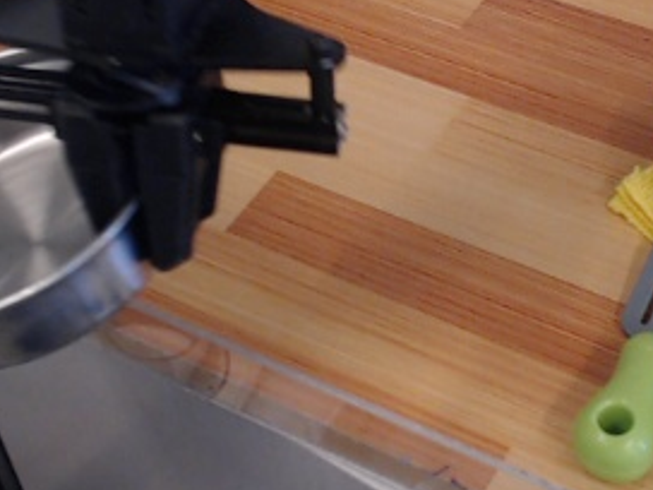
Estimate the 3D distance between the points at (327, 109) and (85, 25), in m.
0.062
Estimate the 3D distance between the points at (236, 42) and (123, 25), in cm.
2.7
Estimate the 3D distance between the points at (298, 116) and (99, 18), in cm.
5.3
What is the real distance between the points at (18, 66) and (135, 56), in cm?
4.5
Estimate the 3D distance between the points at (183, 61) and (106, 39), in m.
0.019
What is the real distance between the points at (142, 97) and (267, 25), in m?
0.037
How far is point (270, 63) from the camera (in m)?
0.349
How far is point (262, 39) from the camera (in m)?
0.355
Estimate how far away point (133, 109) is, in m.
0.367
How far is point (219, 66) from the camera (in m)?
0.349
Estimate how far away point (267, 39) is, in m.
0.356
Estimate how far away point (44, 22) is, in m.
0.359
